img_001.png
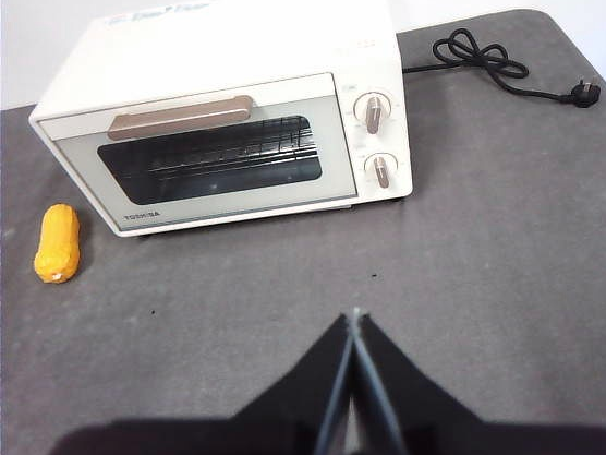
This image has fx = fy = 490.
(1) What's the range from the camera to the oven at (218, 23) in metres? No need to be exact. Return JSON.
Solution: {"value_m": 0.54}
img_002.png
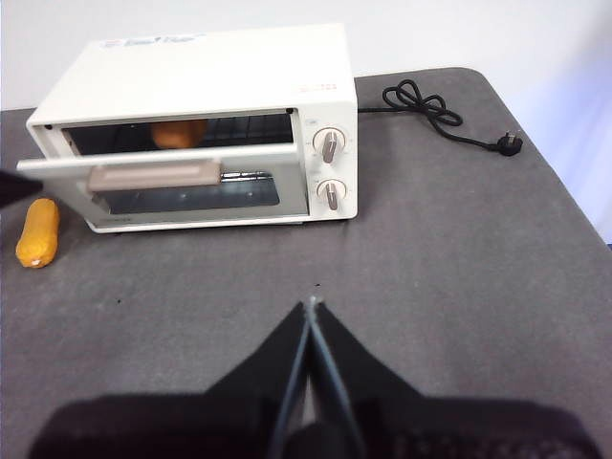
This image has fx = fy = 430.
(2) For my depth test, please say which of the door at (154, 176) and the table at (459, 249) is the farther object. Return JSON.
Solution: {"value": "table"}
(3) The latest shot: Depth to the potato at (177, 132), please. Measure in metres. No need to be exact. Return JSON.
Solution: {"value_m": 0.54}
